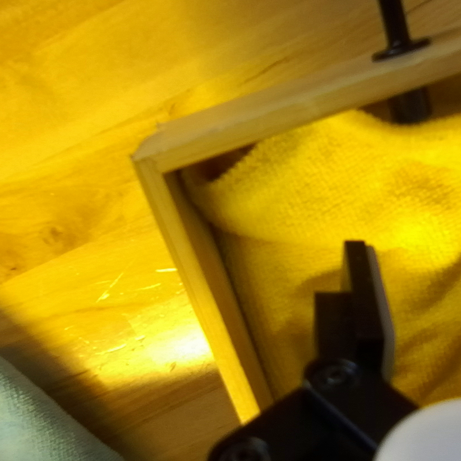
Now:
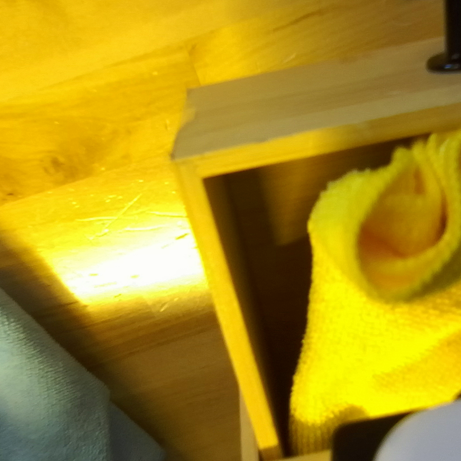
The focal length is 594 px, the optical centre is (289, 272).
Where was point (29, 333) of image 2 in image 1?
[40, 405]
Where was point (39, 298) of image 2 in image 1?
[49, 372]
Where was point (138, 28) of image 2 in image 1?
[119, 96]
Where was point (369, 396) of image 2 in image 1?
hidden
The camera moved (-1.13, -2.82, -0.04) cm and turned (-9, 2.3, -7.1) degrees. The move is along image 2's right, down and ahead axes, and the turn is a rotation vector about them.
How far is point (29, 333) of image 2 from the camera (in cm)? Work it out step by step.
Same point in image 1: (40, 405)
Lens distortion: small
Without the rotation = (40, 405) rotated by (9, -2.3, 7.1) degrees = (8, 278)
Disparity in y = 278 - 333 = -55 px
Pixels from centre = 278 - 272 = 6 px
Depth = (focal length * move down - pixels from centre * move ahead) / disparity = (594 * (-2.82) - 6 * (-0.04)) / (-55) = (-1675.08 - (-0.24)) / (-55) = -1674.84 / (-55) = 30.5 cm
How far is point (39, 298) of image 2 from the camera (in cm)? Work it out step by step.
Same point in image 1: (49, 372)
Lens distortion: small
Without the rotation = (49, 372) rotated by (9, -2.3, 7.1) degrees = (19, 247)
Disparity in y = 247 - 298 = -51 px
Pixels from centre = 247 - 272 = -25 px
Depth = (focal length * move down - pixels from centre * move ahead) / disparity = (594 * (-2.82) - (-25) * (-0.04)) / (-51) = (-1675.08 - 1) / (-51) = -1676.08 / (-51) = 32.9 cm
